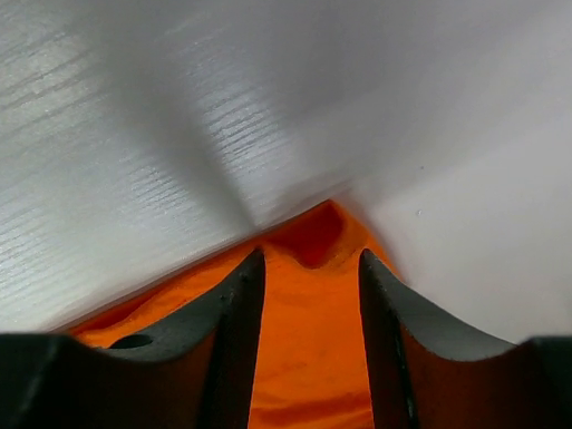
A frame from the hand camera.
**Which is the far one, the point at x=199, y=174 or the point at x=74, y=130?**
point at x=199, y=174

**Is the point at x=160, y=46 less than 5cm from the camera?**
no

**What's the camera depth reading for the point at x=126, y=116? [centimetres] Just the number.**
9.7

